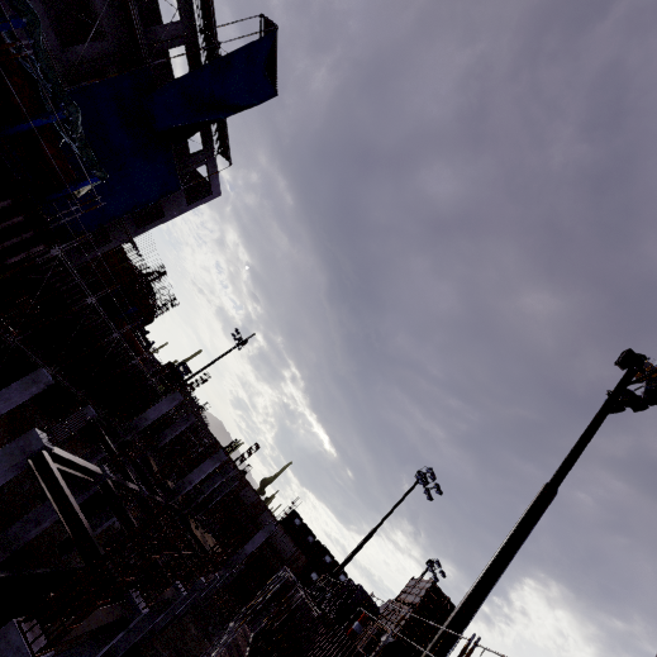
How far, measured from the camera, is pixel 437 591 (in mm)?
12023

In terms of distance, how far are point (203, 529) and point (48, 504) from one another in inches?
800

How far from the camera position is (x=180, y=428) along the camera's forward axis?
3124 cm

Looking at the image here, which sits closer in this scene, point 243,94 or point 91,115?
point 91,115

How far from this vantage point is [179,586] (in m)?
14.3

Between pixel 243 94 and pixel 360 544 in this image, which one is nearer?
pixel 243 94

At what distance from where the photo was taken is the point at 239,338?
46725 millimetres

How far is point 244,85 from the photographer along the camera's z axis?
925 inches

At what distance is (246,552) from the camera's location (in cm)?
2802

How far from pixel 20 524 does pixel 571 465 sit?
1771 cm

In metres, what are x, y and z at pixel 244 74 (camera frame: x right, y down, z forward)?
(-4.85, -14.89, 22.92)

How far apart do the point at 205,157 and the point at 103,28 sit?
9856 millimetres

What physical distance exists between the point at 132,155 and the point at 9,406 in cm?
1406

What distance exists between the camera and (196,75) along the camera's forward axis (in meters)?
21.0

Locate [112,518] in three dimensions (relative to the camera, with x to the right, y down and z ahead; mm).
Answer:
(-9939, 8665, 19347)

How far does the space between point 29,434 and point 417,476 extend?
24.9 metres

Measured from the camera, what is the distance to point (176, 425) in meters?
31.3

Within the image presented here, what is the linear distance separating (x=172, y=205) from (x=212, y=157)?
14.8 ft

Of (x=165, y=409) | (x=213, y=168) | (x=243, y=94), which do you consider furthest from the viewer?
(x=213, y=168)

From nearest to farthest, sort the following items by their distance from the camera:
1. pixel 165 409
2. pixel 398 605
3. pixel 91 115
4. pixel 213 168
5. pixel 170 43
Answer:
pixel 398 605 → pixel 91 115 → pixel 170 43 → pixel 165 409 → pixel 213 168

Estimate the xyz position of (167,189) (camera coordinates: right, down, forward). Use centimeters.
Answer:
(-1024, -898, 2563)

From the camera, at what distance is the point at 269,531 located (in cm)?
2876

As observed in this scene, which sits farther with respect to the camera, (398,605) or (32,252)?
(398,605)
